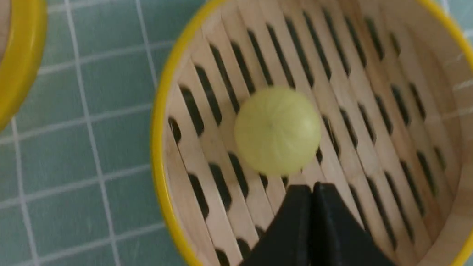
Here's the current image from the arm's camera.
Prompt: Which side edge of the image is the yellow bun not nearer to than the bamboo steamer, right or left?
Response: right

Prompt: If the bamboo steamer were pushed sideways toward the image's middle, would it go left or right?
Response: left

